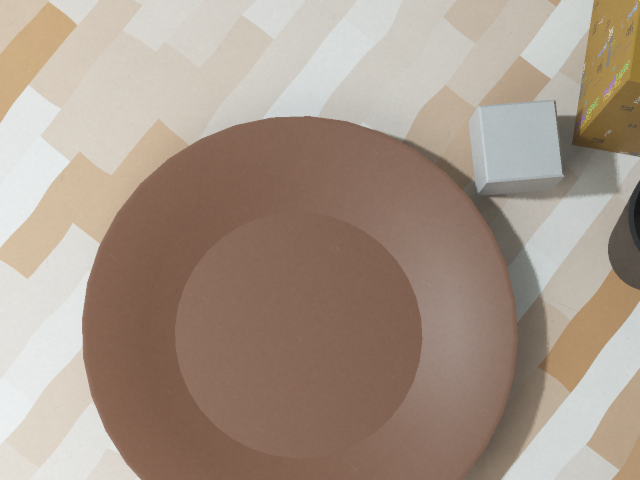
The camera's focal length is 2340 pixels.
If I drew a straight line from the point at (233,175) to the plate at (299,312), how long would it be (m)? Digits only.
0.09
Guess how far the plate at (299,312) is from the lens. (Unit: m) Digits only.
1.35
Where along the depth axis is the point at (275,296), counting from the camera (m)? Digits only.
1.35
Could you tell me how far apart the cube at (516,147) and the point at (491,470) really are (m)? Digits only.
0.19
